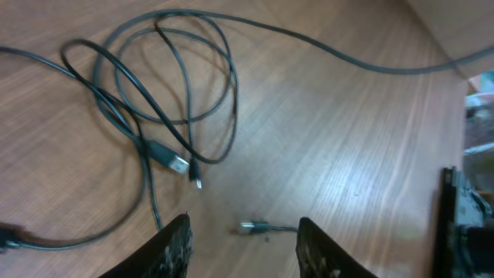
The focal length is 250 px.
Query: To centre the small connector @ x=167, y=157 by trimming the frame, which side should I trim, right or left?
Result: right
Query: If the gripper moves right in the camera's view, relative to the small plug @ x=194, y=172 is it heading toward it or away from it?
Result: away from it
